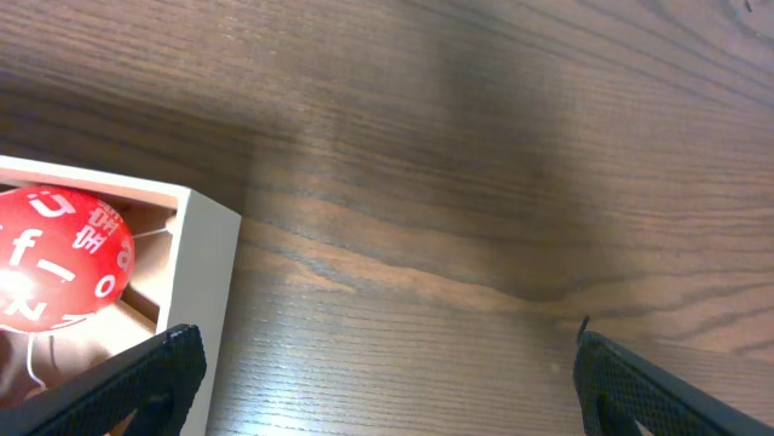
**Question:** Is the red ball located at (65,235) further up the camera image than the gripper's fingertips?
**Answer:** yes

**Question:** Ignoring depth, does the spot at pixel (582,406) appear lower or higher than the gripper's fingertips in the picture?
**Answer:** lower

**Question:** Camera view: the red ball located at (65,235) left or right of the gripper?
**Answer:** left

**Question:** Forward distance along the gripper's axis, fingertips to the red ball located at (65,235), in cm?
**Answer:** 6.3 cm

